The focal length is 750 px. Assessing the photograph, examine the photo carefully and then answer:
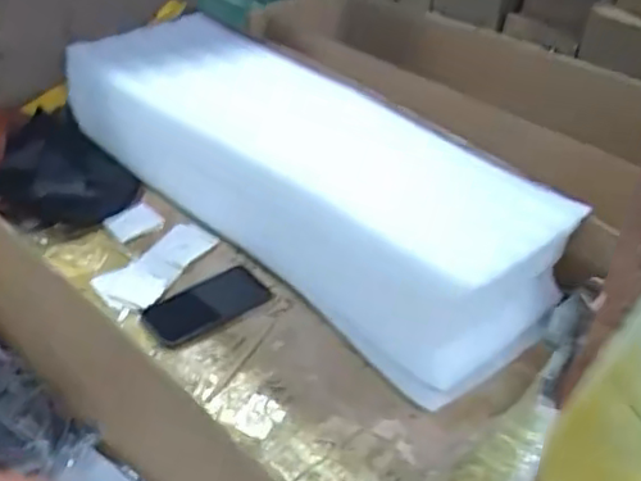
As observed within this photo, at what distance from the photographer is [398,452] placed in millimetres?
829

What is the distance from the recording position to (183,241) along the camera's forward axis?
106.6cm

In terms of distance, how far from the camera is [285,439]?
83.6 centimetres

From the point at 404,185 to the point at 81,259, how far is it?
0.479 m

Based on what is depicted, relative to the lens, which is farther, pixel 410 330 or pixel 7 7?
pixel 7 7

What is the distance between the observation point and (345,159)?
120.6cm

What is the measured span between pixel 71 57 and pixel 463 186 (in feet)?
2.112

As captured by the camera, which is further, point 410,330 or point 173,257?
point 173,257

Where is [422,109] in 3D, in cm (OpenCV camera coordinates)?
(15.8, -20.3, 117.4)

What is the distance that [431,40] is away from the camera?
55.27 inches

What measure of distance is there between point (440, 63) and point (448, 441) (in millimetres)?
807

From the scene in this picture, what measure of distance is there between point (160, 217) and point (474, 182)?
46.4 cm

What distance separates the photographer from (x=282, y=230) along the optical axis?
3.289 ft

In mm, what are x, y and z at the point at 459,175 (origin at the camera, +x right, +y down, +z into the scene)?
(193, -91, 1048)

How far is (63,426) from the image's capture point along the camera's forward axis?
100.4 centimetres

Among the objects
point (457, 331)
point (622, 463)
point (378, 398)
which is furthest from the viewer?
point (378, 398)

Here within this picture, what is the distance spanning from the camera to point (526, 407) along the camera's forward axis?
839 millimetres

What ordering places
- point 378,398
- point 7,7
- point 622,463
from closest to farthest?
point 622,463 < point 378,398 < point 7,7

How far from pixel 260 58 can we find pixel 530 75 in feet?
1.601

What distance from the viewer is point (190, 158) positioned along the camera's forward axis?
1084 mm

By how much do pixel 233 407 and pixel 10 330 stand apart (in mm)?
385

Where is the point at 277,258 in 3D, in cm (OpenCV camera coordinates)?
(-5.8, 2.4, 102.1)
